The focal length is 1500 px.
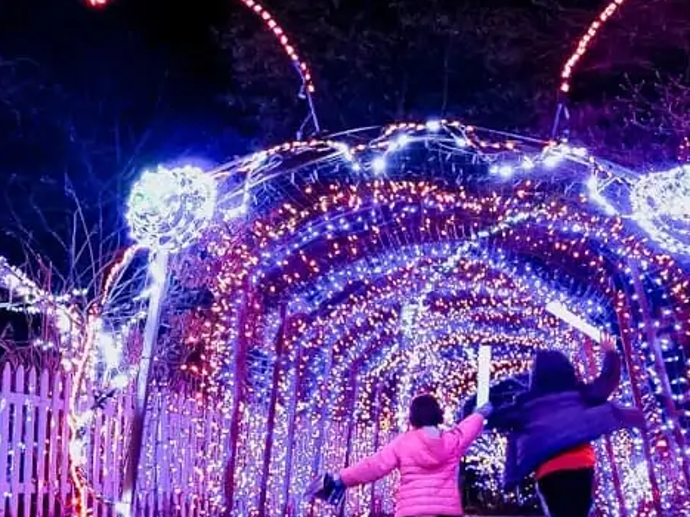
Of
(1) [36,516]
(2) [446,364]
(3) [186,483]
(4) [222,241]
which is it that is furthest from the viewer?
(2) [446,364]

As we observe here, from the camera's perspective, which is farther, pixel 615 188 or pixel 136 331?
pixel 136 331

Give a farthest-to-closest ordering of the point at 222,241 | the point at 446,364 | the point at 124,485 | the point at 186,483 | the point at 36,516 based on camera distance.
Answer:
the point at 446,364
the point at 186,483
the point at 36,516
the point at 222,241
the point at 124,485

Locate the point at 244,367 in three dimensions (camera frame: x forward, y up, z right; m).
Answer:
(12.28, -0.89, -0.82)

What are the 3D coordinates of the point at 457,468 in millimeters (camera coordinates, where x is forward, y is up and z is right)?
(9754, -1377, 735)

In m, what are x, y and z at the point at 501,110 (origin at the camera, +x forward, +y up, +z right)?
(19.93, 1.98, 2.09)

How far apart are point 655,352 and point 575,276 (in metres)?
1.71

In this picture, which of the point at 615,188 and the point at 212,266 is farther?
the point at 212,266

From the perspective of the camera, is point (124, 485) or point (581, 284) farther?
point (581, 284)

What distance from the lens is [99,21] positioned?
2315 centimetres

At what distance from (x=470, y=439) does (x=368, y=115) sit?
11.3m

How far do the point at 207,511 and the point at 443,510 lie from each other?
15.9 ft

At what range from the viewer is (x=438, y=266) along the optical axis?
13.9 meters

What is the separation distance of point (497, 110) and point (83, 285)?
5895mm

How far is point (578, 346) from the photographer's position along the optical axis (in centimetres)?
1744

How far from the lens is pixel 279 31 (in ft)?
27.4

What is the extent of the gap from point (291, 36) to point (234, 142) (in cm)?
335

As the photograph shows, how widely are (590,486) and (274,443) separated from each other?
19.9ft

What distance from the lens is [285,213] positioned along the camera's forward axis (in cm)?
1028

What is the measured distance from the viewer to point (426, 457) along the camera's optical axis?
31.2 ft

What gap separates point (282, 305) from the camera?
12659mm

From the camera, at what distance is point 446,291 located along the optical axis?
16.2m

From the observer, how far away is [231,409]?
13.0 metres
